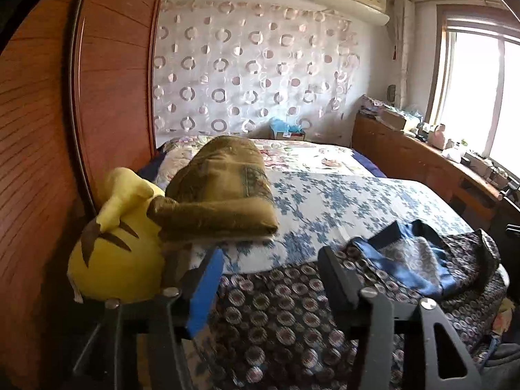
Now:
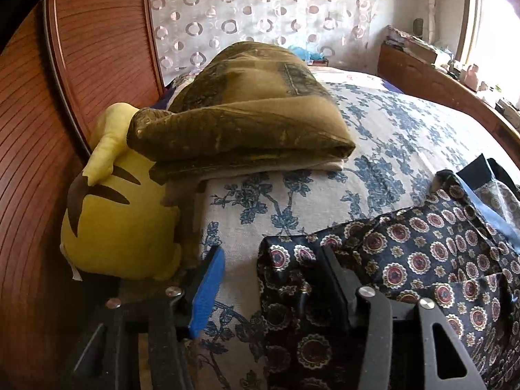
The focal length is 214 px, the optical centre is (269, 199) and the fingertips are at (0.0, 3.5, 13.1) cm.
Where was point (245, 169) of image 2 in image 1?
[214, 239]
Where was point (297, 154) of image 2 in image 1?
[242, 232]
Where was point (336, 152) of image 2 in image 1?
[266, 231]
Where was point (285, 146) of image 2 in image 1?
[235, 228]
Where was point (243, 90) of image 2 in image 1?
[216, 189]
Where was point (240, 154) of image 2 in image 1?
[211, 231]
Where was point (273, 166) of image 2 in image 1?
[229, 238]
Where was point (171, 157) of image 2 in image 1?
[171, 227]
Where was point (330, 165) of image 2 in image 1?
[263, 238]
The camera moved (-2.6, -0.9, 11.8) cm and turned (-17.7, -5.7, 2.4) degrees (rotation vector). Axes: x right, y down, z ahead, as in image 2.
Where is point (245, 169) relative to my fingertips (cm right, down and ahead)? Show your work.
In image 1: (214, 239)
Lens distortion: small
With the camera's turn undone = (214, 239) rotated by (17.7, 5.7, -2.4) degrees = (237, 174)
Shift in x = 237 - 245 = -8 px, too small to triangulate
Depth ~ 14.8 cm
Right of the camera = (x - centre x) * depth / focal length = (245 - 269) * 14.8 / 214 = -1.7 cm
Down from the camera = (y - centre y) * depth / focal length = (169 - 199) * 14.8 / 214 = -2.1 cm
From the fingertips = (right, down, depth) - fingertips = (-1.7, -2.1, 14.8) - (0.0, 3.5, 13.1) = (-1.7, -5.6, 1.7) cm
Is that point where the fingertips would close? no
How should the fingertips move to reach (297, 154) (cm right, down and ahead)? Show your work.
In image 1: (242, 232)
Lens distortion: too large to triangulate
Depth ~ 14.5 cm
Right of the camera = (x - centre x) * depth / focal length = (297 - 269) * 14.5 / 214 = 1.9 cm
Down from the camera = (y - centre y) * depth / focal length = (154 - 199) * 14.5 / 214 = -3.0 cm
From the fingertips = (right, down, depth) - fingertips = (1.9, -3.0, 14.5) - (0.0, 3.5, 13.1) = (1.9, -6.5, 1.4) cm
Is that point where the fingertips would close? no
